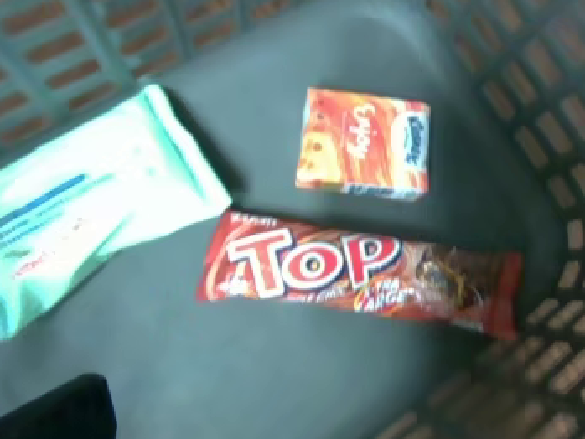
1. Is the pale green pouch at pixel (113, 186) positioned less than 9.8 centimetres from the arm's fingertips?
no
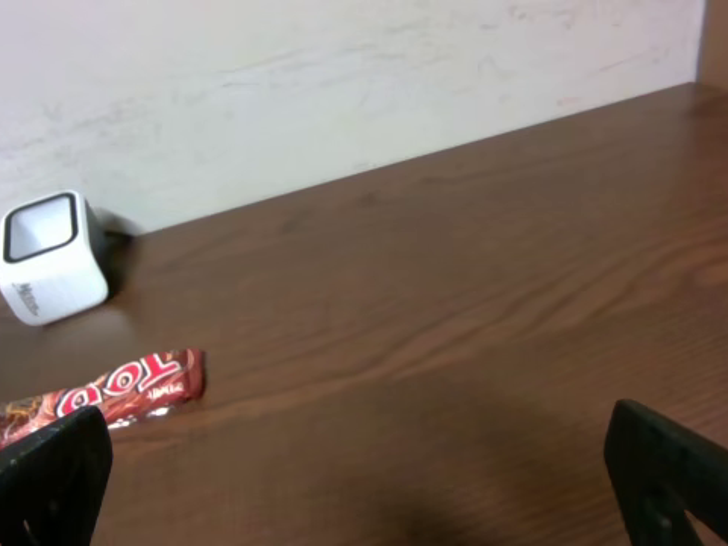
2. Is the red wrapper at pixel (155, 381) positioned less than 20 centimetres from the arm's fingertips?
no
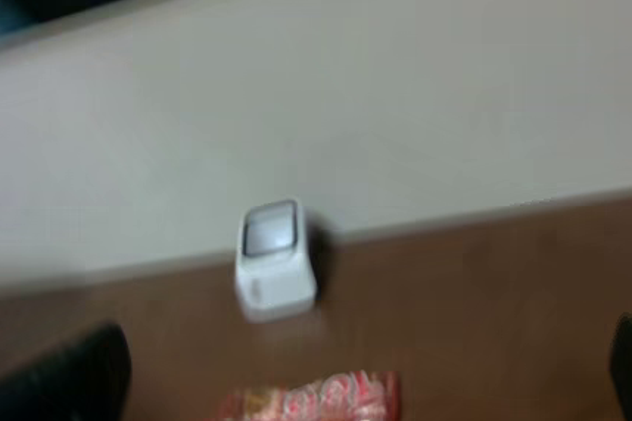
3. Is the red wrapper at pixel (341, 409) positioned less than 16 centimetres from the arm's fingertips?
no
